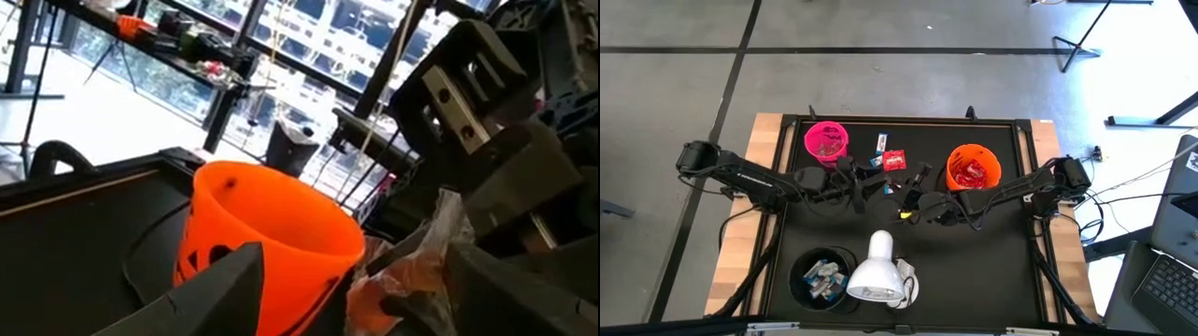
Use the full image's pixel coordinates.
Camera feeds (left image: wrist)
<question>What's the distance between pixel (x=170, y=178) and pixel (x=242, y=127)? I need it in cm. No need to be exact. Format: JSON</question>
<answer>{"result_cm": 295}</answer>
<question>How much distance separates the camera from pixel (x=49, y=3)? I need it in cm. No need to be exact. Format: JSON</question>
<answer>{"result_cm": 209}</answer>
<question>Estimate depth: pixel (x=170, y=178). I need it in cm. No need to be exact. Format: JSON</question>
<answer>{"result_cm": 68}</answer>
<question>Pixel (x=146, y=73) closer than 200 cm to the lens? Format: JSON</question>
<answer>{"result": false}</answer>
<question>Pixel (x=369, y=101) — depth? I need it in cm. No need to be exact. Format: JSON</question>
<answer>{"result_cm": 115}</answer>
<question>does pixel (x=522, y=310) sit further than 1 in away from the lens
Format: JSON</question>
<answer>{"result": true}</answer>
